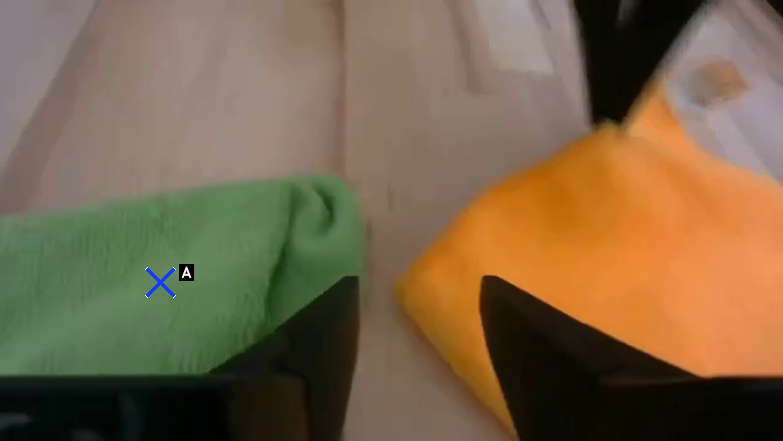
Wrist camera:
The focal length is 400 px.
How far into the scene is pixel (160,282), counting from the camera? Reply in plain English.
About 12.2 cm.
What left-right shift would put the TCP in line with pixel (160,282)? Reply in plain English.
Estimate: 8.2 cm to the left.
